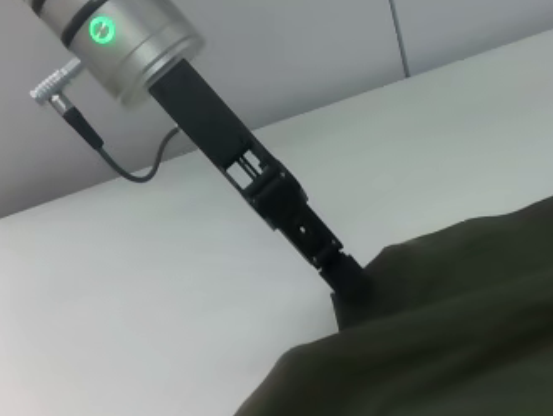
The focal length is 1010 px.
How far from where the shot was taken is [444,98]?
0.801 meters

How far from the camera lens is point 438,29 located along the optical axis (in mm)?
884

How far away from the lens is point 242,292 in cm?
61.2

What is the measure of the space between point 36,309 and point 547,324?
0.335 metres

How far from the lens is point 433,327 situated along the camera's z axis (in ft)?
1.614

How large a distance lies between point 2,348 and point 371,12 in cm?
42.3

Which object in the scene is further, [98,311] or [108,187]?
[108,187]

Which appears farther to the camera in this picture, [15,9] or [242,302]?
[15,9]

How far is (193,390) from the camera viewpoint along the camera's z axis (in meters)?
0.538

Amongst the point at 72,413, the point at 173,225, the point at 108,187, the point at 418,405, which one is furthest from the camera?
the point at 108,187

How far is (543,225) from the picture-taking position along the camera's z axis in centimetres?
58.1

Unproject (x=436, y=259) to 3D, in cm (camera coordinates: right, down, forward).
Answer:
(9.2, 2.9, 58.1)

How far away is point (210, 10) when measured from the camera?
83.4 centimetres

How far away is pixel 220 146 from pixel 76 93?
1.234 ft

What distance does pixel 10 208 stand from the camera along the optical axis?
866 millimetres

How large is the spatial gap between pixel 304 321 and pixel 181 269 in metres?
0.125

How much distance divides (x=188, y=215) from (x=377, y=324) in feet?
0.870

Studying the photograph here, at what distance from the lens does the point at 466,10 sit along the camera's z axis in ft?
2.898

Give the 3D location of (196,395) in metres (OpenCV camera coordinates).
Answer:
(-0.041, 0.096, 0.532)

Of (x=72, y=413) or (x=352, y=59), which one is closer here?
(x=72, y=413)

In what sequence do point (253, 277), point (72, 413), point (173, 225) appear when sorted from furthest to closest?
point (173, 225), point (253, 277), point (72, 413)

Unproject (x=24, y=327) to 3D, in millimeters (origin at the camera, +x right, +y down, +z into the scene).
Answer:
(-157, 74, 649)

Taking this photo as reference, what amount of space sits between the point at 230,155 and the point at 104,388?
0.157 m
